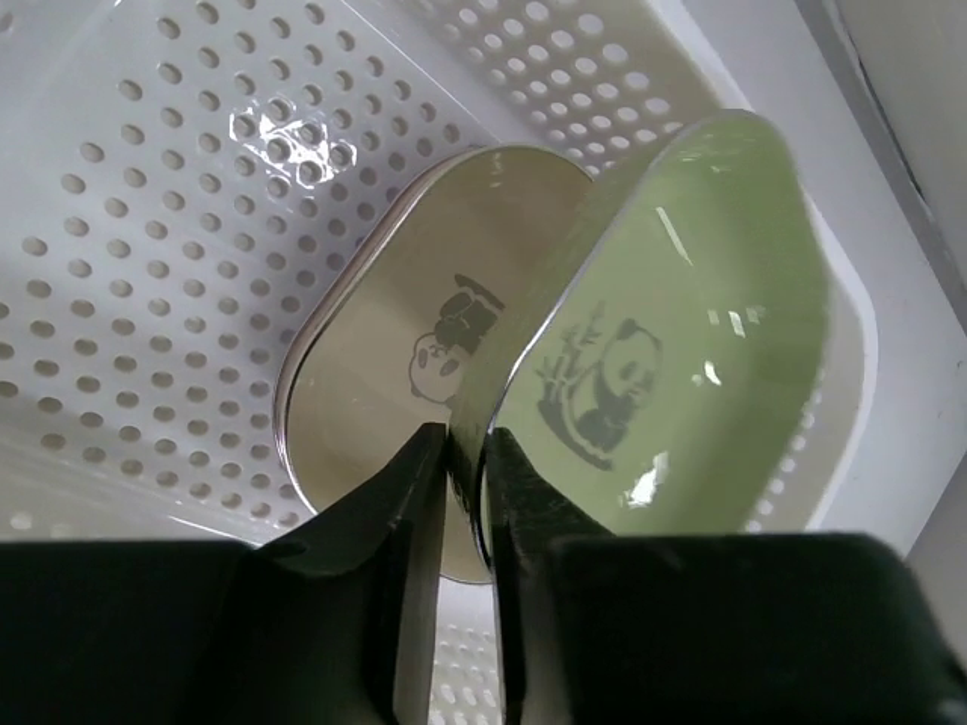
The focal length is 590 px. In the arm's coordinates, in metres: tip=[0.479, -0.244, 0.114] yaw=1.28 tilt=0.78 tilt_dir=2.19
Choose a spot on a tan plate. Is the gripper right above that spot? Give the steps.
Tan plate: pixel (378, 358)
Spot straight below the gripper: (365, 365)
Error right in the image: about 0.006 m
Error up in the image: about 0.002 m
Image right, in the arm's axes = (cos(yaw), sin(yaw)) = (cos(1.28), sin(1.28)) = (0.287, 0.958)
Image up, in the arm's axes = (-sin(yaw), cos(yaw)) = (-0.958, 0.287)
Move = error right * image right + error up * image up = 0.006 * (0.287, 0.958) + 0.002 * (-0.958, 0.287) = (0.000, 0.006) m
Target = tip + move = (0.479, -0.244) + (0.000, 0.006) = (0.479, -0.238) m
Distance to move = sqrt(0.000^2 + 0.006^2) = 0.006 m
Lined up (within 0.02 m)? 0.006 < 0.02, so yes
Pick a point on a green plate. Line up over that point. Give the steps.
Green plate: pixel (670, 333)
Spot straight below the gripper: (365, 365)
Error right in the image: about 0.091 m
Error up in the image: about 0.011 m
Image right, in the arm's axes = (cos(yaw), sin(yaw)) = (cos(1.28), sin(1.28)) = (0.287, 0.958)
Image up, in the arm's axes = (-sin(yaw), cos(yaw)) = (-0.958, 0.287)
Move = error right * image right + error up * image up = 0.091 * (0.287, 0.958) + 0.011 * (-0.958, 0.287) = (0.016, 0.090) m
Target = tip + move = (0.479, -0.244) + (0.016, 0.090) = (0.495, -0.154) m
Distance to move = sqrt(0.016^2 + 0.090^2) = 0.091 m
Lined up before moving (within 0.02 m)? 0.091 >= 0.02, so no
